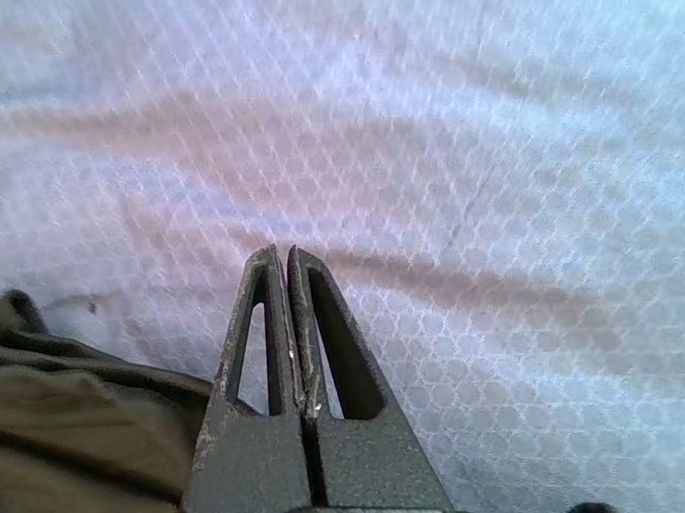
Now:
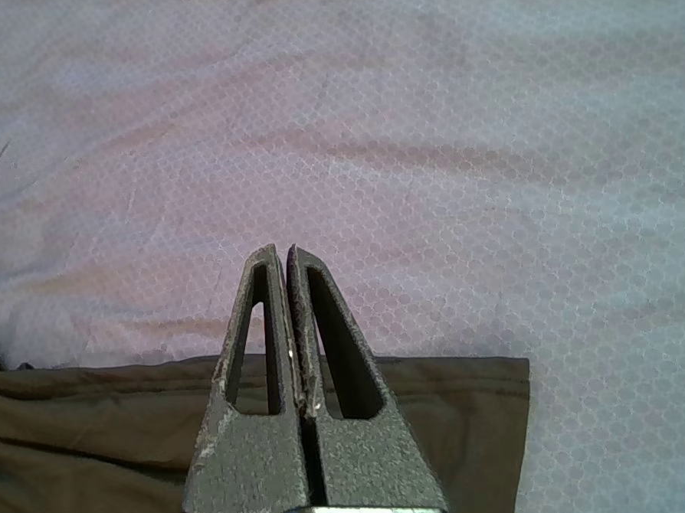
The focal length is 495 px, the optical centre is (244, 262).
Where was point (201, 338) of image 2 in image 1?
[404, 304]
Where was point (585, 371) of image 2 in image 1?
out of view
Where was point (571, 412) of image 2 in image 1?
out of view
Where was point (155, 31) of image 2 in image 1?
out of view
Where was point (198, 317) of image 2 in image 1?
[402, 256]
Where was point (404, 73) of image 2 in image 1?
out of view
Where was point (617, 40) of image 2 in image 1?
out of view
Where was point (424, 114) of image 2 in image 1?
out of view
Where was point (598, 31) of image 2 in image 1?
out of view
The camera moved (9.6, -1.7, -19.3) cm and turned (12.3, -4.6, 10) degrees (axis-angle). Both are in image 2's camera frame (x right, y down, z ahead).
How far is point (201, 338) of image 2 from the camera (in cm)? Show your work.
Match in image 1: (404, 304)
Lens distortion: small
Corrected for the turn = (404, 304) rotated by (-12.3, 4.6, -10) degrees = (471, 383)
Disparity in x = 471 - 201 = 270 px
Pixels from centre = 471 - 244 = 227 px
Depth = (focal length * move right - pixels from centre * move ahead) / disparity = (495 * 9.6 - 227 * (-19.3)) / 270 = (4752 - (-4381.1)) / 270 = 9133.1 / 270 = 33.8 cm
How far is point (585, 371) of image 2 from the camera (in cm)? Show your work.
Match in image 1: out of view, so can't triangulate
Depth by eye ~ 26.3 cm
